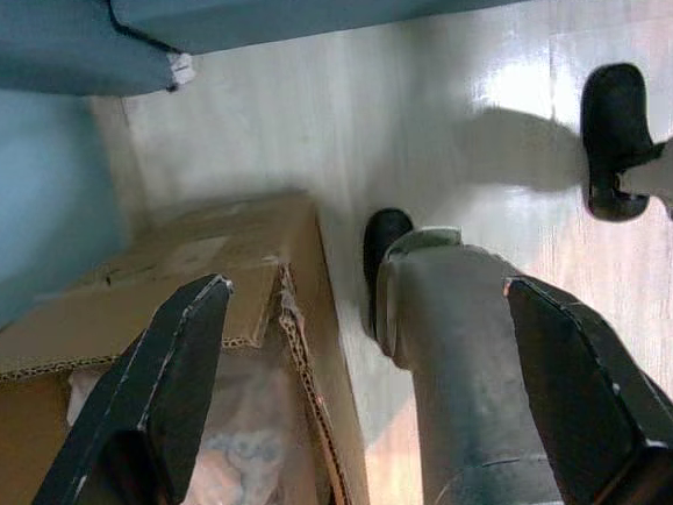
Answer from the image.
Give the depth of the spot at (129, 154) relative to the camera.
approximately 63.4 centimeters
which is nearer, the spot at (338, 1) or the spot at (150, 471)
the spot at (150, 471)
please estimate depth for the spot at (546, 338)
approximately 9.2 centimeters
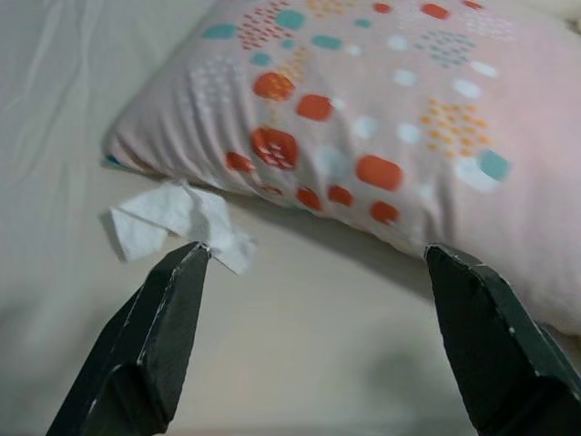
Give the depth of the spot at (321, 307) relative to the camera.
approximately 35.9 centimeters
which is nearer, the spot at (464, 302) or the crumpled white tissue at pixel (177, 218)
the spot at (464, 302)
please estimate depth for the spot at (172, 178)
approximately 38.4 centimeters
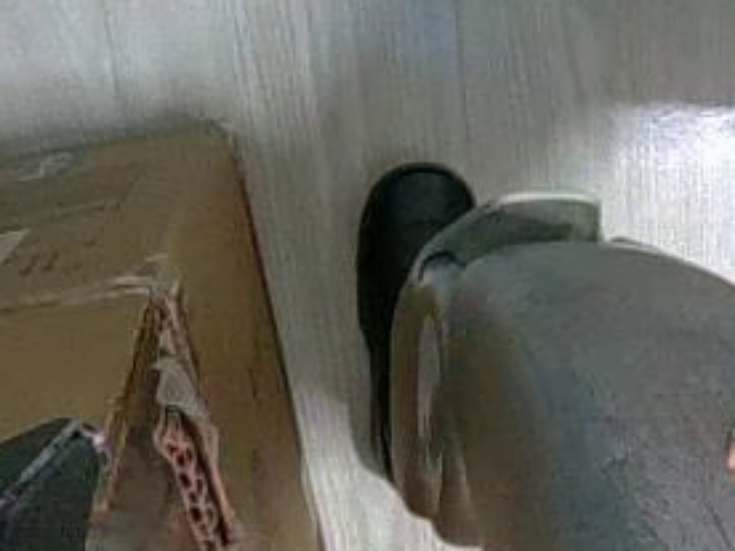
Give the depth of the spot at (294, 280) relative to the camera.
approximately 63.7 centimeters
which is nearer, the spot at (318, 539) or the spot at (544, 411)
the spot at (544, 411)
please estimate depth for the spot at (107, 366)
approximately 25.0 centimeters
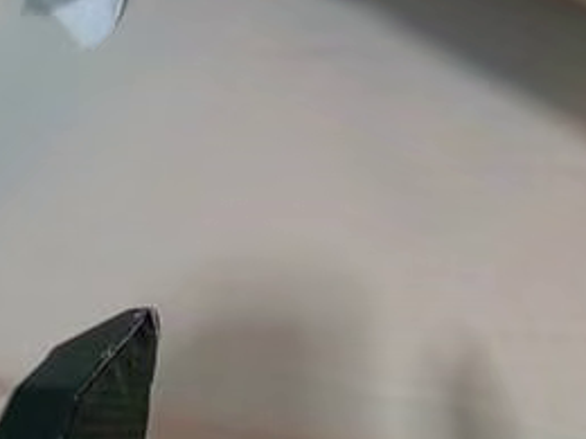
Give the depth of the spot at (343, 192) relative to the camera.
approximately 29.9 centimeters
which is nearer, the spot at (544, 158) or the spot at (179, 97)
the spot at (544, 158)
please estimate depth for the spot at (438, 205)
approximately 28.4 centimeters
